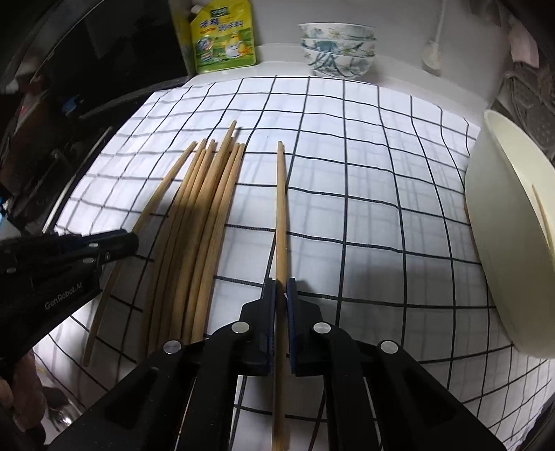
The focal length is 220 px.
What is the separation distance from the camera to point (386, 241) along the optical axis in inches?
5.61

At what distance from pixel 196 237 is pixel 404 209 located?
0.164 metres

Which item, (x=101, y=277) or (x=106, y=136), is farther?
(x=106, y=136)

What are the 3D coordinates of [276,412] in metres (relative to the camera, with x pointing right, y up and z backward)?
(-0.001, -0.105, -0.087)

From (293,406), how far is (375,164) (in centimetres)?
20.2

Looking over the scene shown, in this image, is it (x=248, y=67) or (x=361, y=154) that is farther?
(x=248, y=67)

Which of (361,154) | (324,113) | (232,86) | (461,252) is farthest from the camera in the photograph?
(232,86)

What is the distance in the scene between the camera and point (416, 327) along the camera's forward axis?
0.359ft

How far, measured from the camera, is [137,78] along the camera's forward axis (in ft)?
1.059

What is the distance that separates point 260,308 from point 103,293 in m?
0.141

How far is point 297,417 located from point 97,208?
261mm

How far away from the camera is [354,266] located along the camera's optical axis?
13.5 cm

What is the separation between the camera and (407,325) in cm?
11.1

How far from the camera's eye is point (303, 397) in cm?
9.4

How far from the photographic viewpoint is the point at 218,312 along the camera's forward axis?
12.3 centimetres

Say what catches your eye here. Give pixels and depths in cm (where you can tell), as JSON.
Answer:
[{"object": "cream bowl", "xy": [505, 221]}, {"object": "single chopstick", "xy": [281, 200], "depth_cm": 16.1}]

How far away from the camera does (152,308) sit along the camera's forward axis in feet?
0.407

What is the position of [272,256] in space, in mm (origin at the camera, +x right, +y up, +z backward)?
(-3, -20, -141)
